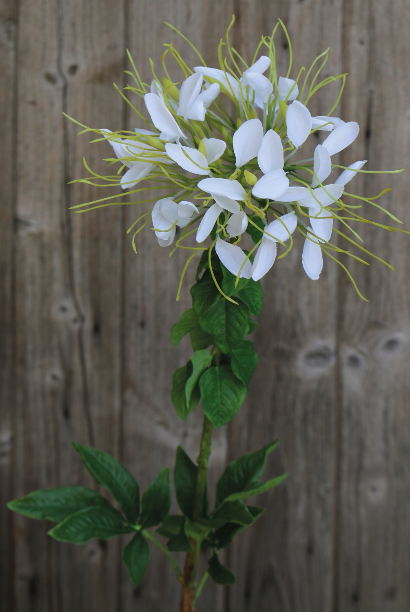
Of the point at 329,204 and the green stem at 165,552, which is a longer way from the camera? The green stem at 165,552.
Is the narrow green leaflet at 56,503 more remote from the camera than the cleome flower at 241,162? Yep.
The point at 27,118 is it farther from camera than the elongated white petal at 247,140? Yep.
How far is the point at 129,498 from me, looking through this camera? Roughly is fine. 54 cm.
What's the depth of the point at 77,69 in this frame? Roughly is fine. 70 cm.
